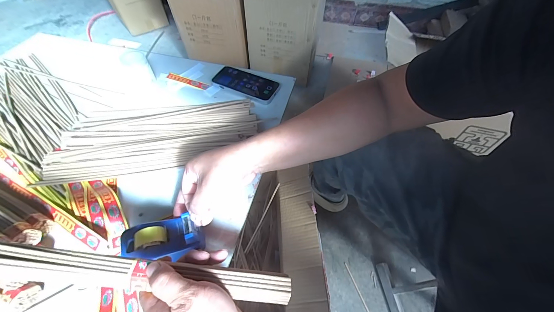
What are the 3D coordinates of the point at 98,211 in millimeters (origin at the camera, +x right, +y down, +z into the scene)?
(-288, 90, 384)

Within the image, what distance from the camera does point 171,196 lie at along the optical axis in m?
0.416

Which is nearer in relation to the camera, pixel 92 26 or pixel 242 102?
pixel 242 102

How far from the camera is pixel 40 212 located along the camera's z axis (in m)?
0.377

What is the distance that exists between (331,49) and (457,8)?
72.5cm

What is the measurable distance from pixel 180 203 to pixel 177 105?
0.258 metres

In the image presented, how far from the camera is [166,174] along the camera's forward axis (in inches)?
17.27

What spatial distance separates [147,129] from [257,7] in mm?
773

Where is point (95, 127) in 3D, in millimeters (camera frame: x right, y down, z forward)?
(-363, -57, 477)

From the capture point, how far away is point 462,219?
372 millimetres

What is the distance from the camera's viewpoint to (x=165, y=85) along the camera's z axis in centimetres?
58.2

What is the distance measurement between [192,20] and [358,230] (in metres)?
1.125

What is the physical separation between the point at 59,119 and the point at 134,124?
0.580 feet

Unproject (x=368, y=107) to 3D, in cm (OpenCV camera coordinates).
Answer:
(13.2, -6.9, 34.3)

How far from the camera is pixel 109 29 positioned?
5.186 feet

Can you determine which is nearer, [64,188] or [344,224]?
[64,188]

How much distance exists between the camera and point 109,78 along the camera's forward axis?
0.594m

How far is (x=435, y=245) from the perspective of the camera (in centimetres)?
39.3

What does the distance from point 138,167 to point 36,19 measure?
2.124 meters

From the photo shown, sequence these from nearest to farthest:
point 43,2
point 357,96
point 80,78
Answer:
1. point 357,96
2. point 80,78
3. point 43,2

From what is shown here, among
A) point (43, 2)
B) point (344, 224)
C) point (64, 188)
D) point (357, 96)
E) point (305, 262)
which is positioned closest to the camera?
point (357, 96)

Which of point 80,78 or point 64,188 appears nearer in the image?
point 64,188

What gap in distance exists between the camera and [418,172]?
0.410 meters
